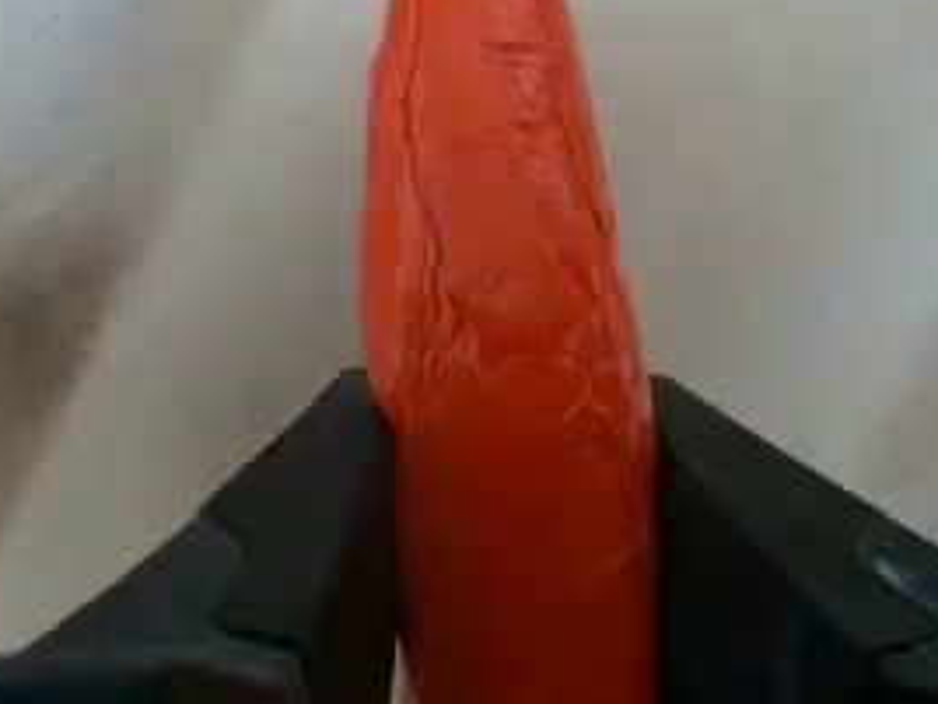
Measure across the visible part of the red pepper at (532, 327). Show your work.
Real size ≈ 2.2 cm
Edge pixels: (364, 340), (636, 320)
Apparent size = √((636 - 364)² + (340 - 320)²) = 273 px
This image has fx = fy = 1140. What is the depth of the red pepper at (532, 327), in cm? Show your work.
Depth = focal length × real size / apparent size = 1140 × 2.2 / 273 = 9.2 cm
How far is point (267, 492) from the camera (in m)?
0.079
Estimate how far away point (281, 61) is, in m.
0.121
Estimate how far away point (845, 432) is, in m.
0.134
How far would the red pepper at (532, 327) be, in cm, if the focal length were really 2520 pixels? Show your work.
Depth = focal length × real size / apparent size = 2520 × 2.2 / 273 = 20.3 cm
